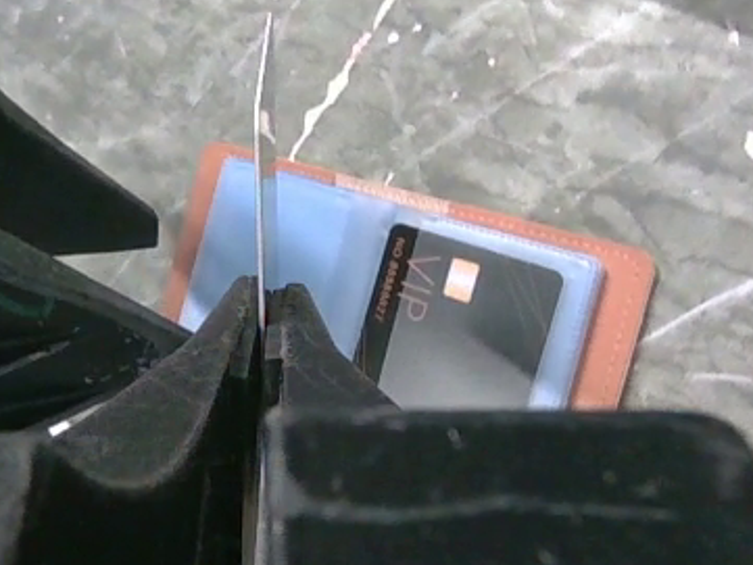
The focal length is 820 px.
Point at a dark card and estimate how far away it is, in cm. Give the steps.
Position in the image: (462, 313)
Endpoints: (370, 305), (540, 355)
Size in pixels = √((540 − 370)² + (355 − 305)²) = 177 px
Real size ≈ 5.1 cm
Distance from the camera = focal length × real size / size in pixels = 820 × 5.1 / 177 = 23.6 cm
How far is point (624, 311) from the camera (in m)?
0.205
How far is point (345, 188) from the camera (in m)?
0.256
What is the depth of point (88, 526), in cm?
4.2
